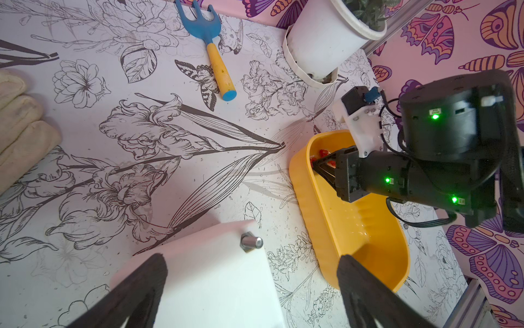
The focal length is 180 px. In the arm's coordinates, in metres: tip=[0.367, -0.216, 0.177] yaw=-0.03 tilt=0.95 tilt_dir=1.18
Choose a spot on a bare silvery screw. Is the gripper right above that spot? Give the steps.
Bare silvery screw: at (251, 242)
Where the gripper would land: (221, 257)
Gap right in the picture: about 0.023 m
Gap up in the picture: about 0.010 m
Picture right, in the arm's axes = (cos(yaw), sin(yaw)) = (cos(-0.03), sin(-0.03)) = (1.000, -0.030)
Picture up, in the arm's axes = (-sin(yaw), cos(yaw)) = (0.030, 1.000)
Move = gap right * picture right + gap up * picture up = 0.023 * (1.000, -0.030) + 0.010 * (0.030, 1.000) = (0.023, 0.009) m
Target = tip + move = (0.367, -0.216) + (0.023, 0.009) = (0.390, -0.207) m
Length of the move = sqrt(0.023^2 + 0.009^2) = 0.025 m
Lined up (within 0.02 m)? 0.025 >= 0.02, so no
